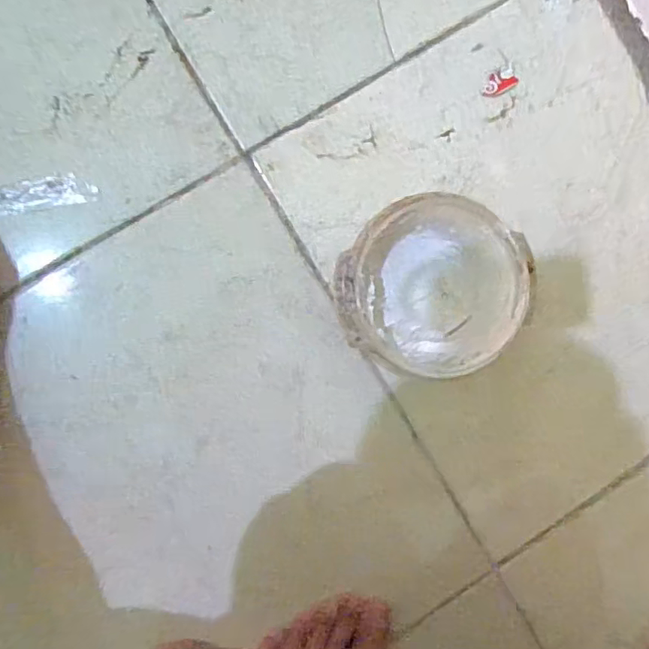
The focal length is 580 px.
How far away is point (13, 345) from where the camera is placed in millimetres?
431

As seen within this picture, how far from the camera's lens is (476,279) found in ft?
1.462

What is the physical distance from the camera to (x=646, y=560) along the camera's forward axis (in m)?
0.518

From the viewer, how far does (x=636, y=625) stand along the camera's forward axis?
20.22 inches

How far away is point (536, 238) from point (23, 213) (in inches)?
16.05

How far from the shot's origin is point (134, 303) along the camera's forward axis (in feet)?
1.476

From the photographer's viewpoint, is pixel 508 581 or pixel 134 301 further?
pixel 508 581

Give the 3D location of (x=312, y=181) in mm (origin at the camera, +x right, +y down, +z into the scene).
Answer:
(-9, -113, 457)

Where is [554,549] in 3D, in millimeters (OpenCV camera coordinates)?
(205, 201, 516)

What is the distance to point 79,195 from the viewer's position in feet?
1.430

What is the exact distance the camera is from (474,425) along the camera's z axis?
0.499m

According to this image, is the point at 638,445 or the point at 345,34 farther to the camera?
the point at 638,445

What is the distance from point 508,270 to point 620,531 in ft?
0.940

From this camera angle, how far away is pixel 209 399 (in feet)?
1.530

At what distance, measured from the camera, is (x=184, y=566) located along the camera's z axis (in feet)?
1.509

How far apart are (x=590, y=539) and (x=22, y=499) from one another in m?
0.485

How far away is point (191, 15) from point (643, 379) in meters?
0.479

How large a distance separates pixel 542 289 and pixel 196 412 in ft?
1.015

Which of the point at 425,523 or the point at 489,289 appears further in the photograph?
the point at 425,523

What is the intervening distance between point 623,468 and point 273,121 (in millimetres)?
424

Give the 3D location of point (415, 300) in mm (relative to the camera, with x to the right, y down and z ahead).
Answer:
(73, -19, 466)
